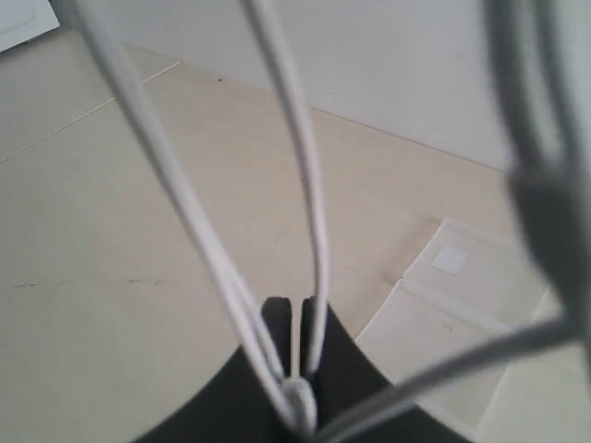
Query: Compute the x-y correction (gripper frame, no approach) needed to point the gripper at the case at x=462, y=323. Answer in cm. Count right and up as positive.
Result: [14.8, -16.5]
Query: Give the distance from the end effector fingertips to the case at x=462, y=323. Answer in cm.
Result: 32.4
